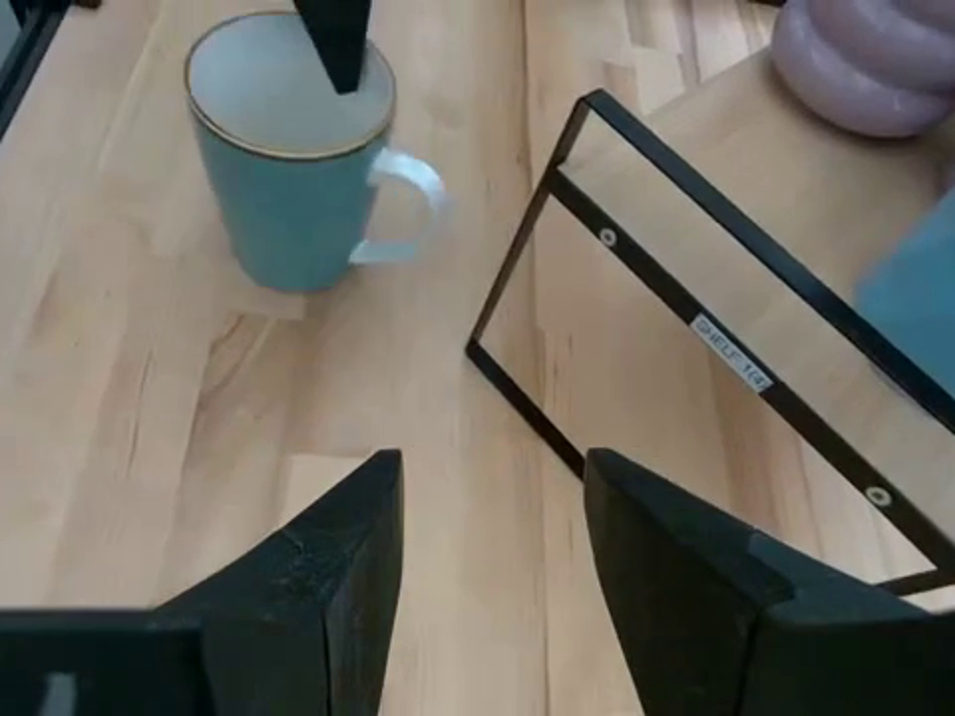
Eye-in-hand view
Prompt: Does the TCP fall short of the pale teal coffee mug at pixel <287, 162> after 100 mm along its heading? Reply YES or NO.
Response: YES

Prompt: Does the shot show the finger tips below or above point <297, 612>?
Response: The finger tips appear above point <297, 612> in the shot.

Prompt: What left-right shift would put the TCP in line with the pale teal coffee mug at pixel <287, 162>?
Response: From here, 7.7 cm left.

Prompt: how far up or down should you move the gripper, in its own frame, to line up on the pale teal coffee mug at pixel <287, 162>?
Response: Move the gripper 3.9 cm up.

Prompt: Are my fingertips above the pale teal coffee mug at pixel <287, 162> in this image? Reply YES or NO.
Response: NO.

